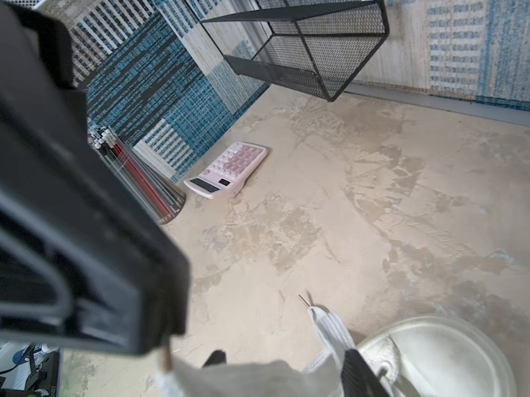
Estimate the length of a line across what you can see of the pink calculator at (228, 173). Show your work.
Actual span ≈ 14.5 cm
Edge pixels: (200, 195), (263, 146)
Apparent span = √((263 - 200)² + (195 - 146)²) = 80 px
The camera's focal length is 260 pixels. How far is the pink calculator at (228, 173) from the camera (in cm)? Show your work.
Depth = focal length × actual span / apparent span = 260 × 14.5 / 80 = 47.1 cm
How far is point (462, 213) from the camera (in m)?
0.267
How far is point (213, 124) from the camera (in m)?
0.693
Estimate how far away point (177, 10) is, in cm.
55.2
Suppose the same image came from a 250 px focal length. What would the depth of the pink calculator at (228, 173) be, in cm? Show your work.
Depth = focal length × actual span / apparent span = 250 × 14.5 / 80 = 45.3 cm
